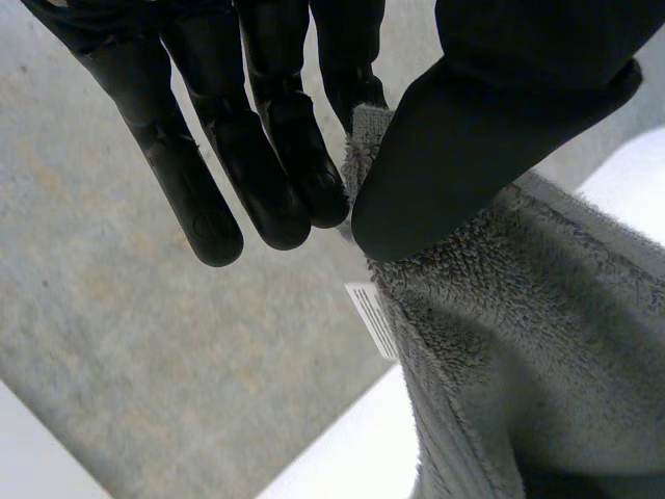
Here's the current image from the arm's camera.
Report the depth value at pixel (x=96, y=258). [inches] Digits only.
24
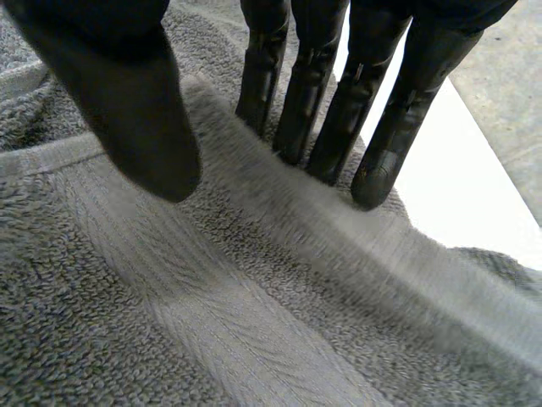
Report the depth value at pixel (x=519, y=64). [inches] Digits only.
23
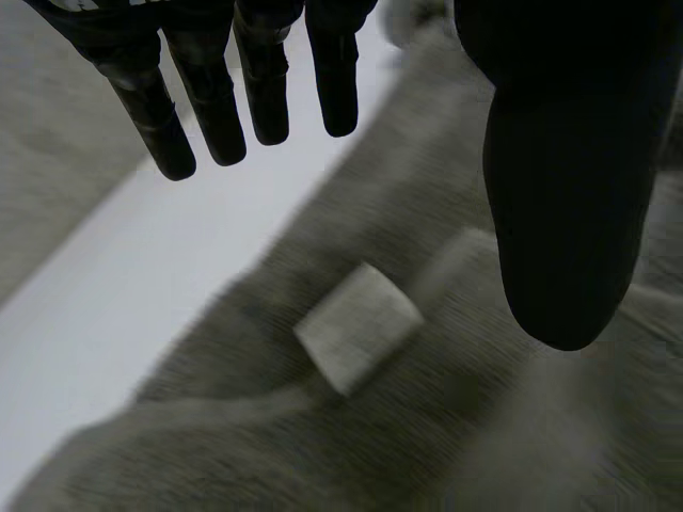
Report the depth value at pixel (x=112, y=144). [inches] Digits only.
25
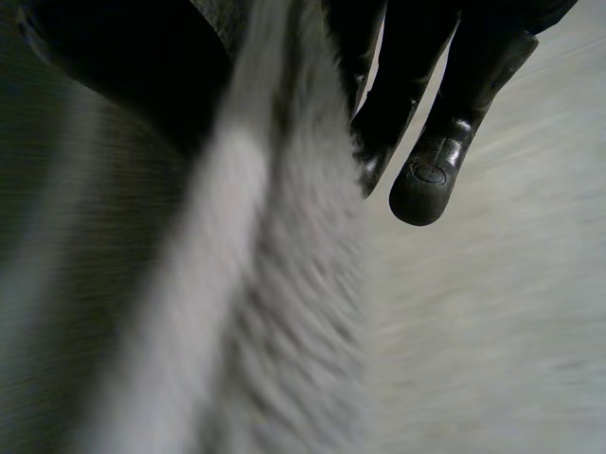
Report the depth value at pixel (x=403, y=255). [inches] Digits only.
23
